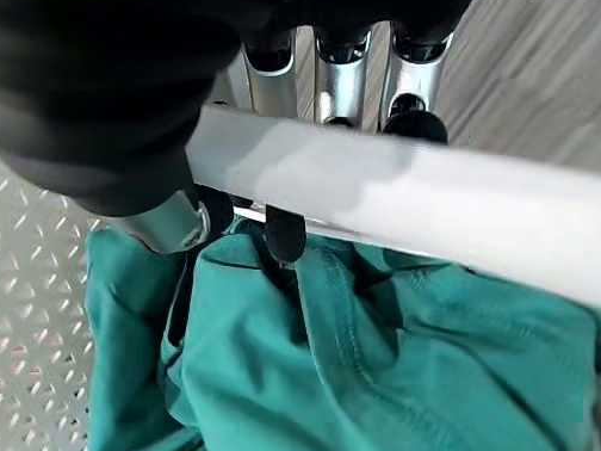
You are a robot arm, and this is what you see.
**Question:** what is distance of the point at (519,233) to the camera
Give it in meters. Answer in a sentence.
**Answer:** In this image, the depth of the point at (519,233) is roughly 0.078 meters.

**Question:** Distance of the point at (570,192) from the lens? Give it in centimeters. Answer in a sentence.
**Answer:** The point at (570,192) appears at a camera distance of 7.6 centimeters.

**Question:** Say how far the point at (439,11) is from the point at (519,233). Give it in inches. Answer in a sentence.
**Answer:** The actual distance between the point at (439,11) and the point at (519,233) is close to 2.0 inches.

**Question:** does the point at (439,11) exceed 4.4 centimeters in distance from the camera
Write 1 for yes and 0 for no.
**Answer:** 1

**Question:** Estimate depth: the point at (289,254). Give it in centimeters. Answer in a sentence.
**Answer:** The z-distance from the camera to the point at (289,254) is 12.1 centimeters.

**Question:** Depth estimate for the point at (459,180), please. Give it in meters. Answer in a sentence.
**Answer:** The point at (459,180) has a depth from the camera of 0.083 meters.

